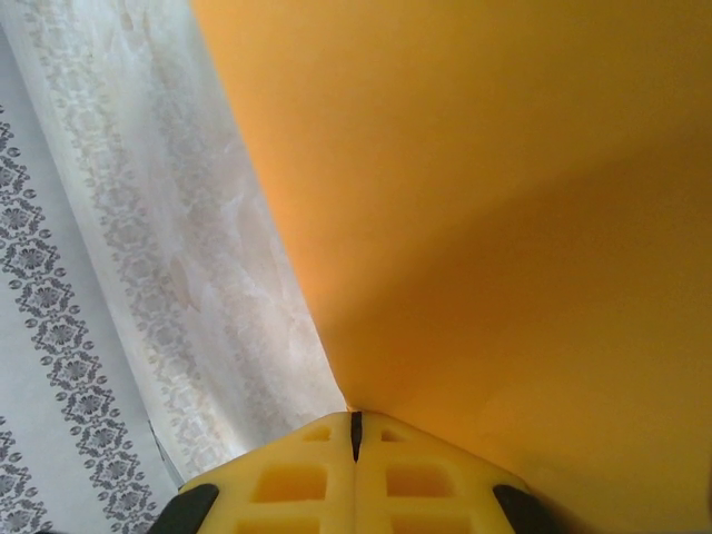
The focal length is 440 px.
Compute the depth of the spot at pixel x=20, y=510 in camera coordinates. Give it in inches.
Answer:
25 in.
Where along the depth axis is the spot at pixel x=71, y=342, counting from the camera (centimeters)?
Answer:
That's 65 cm.
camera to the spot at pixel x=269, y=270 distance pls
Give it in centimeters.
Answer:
It's roughly 12 cm from the lens.
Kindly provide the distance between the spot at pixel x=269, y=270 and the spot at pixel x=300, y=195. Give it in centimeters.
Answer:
approx 3 cm
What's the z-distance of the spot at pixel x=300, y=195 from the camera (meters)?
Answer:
Around 0.09 m.
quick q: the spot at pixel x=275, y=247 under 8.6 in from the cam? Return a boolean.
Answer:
True
